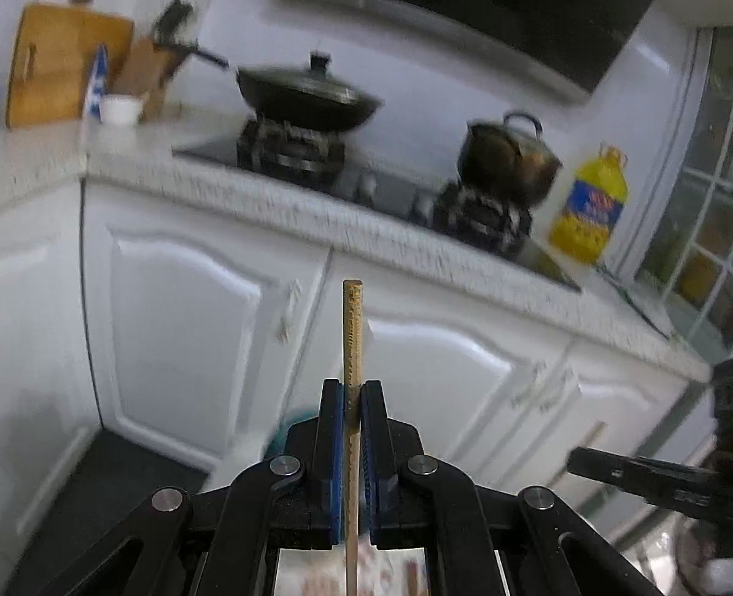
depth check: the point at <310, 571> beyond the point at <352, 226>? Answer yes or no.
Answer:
no
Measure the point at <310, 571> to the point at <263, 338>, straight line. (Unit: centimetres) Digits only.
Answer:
39
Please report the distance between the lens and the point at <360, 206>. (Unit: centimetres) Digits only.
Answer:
56
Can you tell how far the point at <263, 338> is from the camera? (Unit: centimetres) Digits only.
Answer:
61
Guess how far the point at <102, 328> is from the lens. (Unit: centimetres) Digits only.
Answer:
62
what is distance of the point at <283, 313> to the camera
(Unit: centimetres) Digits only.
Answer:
58
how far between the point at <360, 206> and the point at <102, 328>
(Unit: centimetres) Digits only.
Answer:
56
